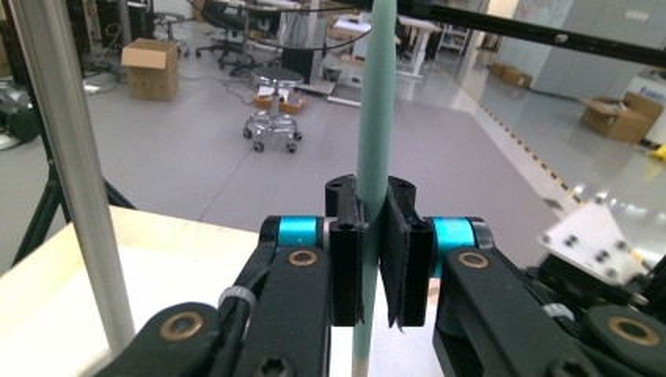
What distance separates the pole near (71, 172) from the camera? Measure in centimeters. 17.4
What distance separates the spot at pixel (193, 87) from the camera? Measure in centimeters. 293.4
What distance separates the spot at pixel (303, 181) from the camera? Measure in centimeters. 192.6
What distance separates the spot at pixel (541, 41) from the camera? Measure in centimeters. 81.9
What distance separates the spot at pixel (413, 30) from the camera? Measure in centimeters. 484.2
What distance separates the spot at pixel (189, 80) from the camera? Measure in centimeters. 307.0
